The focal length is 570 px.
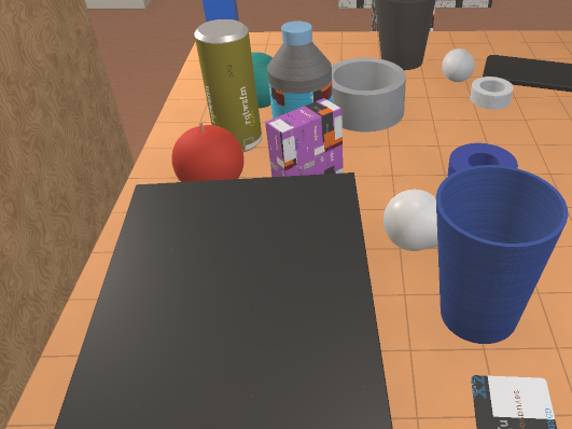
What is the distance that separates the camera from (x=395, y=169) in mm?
605

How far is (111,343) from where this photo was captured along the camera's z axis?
0.395 meters

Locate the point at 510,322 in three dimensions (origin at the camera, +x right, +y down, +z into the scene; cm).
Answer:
(16.5, 8.0, 40.7)

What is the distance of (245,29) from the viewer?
58.1cm

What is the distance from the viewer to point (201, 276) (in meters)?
0.435

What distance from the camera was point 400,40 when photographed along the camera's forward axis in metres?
0.750

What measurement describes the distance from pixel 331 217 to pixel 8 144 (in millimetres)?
445

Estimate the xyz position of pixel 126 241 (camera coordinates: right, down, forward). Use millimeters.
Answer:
(-123, 21, 472)

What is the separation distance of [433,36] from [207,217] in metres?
0.552

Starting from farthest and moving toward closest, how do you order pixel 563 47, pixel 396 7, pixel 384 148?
pixel 563 47
pixel 396 7
pixel 384 148

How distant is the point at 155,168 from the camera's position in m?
0.640

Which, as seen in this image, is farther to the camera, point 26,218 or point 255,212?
point 26,218

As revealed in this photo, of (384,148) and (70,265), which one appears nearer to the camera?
(384,148)

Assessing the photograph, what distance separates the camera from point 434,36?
0.864m

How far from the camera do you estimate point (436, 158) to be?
615mm

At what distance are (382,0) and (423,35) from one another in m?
0.073

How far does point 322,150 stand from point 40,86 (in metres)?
0.429
